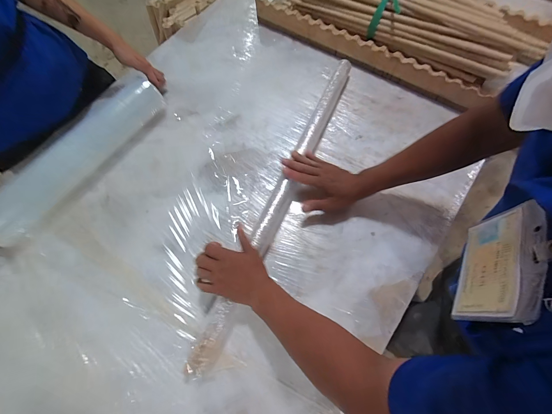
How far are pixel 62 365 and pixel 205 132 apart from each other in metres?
0.594

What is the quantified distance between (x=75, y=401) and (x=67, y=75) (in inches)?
29.15

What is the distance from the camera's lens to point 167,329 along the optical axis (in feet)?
1.764

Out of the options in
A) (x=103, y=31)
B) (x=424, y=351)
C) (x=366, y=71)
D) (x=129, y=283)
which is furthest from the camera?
(x=366, y=71)

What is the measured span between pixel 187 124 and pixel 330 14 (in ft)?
1.663

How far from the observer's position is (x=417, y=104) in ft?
2.358

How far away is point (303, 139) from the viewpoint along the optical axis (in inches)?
25.59

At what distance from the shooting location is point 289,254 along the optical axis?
0.579 meters

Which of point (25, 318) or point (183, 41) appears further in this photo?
point (183, 41)

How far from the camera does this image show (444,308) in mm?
526

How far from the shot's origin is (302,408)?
48.2cm

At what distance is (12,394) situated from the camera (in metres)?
0.493

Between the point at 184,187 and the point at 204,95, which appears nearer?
the point at 184,187

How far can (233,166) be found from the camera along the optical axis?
2.190 feet

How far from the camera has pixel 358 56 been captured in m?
0.747

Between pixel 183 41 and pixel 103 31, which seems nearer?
pixel 103 31

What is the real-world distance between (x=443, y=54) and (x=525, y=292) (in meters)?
0.683

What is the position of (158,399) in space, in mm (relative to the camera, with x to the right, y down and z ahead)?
(-220, 361, 490)

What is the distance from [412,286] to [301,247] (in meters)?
0.246

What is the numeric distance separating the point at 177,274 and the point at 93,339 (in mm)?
204

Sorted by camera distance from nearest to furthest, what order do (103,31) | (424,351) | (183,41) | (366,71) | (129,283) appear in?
(424,351), (129,283), (103,31), (366,71), (183,41)

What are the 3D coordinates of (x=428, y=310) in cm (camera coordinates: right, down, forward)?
(32.5, 22.1, 55.6)

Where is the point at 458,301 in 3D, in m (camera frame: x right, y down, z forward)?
(0.166, 0.086, 0.237)
